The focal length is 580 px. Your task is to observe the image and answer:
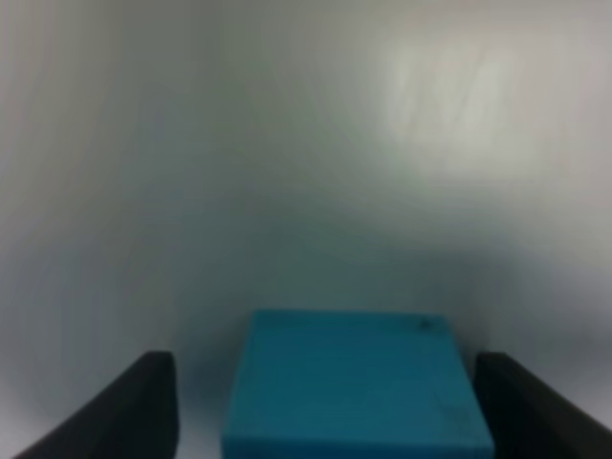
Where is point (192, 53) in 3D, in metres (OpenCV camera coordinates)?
(-0.023, -0.036, 0.121)

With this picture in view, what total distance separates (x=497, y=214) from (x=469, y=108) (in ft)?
0.08

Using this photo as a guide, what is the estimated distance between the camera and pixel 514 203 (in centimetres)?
12.7

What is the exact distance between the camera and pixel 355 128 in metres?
0.12

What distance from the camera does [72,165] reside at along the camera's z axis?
131mm

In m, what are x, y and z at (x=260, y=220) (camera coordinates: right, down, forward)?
(-0.010, -0.001, 0.132)

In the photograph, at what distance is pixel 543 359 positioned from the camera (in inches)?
5.47

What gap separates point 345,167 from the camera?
12.7 centimetres

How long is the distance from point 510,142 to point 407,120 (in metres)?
0.02

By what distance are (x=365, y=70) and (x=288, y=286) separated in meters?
0.05

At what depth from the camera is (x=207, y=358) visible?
14.5 centimetres

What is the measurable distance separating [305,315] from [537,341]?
0.06m

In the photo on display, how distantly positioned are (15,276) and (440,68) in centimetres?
10.9

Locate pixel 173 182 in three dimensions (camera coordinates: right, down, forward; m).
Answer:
(-0.029, -0.010, 0.130)

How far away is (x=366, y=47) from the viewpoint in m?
0.12

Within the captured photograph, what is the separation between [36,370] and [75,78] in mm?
75

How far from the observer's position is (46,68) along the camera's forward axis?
0.12 m

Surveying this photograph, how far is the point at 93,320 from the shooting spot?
14.4cm
